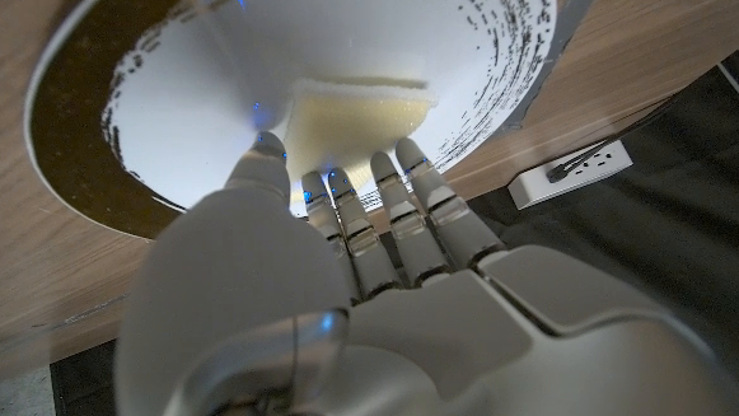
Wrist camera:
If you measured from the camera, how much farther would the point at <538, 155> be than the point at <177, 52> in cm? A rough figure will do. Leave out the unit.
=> 33
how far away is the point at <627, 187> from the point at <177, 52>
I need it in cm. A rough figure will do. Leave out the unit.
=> 63
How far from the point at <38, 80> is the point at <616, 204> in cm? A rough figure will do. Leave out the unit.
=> 66
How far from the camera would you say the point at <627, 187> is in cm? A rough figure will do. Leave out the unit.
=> 50
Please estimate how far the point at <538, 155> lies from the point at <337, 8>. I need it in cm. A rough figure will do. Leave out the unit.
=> 40
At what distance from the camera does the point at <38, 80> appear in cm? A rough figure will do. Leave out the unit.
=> 8
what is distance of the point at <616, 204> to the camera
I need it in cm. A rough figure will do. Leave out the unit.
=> 50
